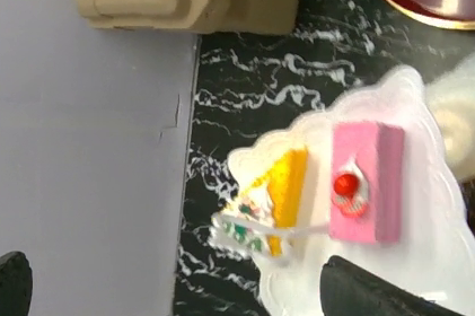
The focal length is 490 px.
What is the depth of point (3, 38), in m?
0.624
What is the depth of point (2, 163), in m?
0.657
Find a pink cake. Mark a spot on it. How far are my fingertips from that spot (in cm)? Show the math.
Where the fingertips would meet: pixel (174, 262), depth ≈ 14.9 cm
Pink cake: pixel (368, 142), depth ≈ 25.7 cm
Ahead = object depth - fingertip depth = 25.7 - 14.9 = 10.8 cm
Right of the fingertips ≈ 10.1 cm
Down from the fingertips ≈ -5.0 cm
Total distance = sqrt(ahead^2 + right^2 + down^2) = sqrt(10.8^2 + 10.1^2 + (-5.0)^2) = 15.6 cm
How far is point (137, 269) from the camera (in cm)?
82.5
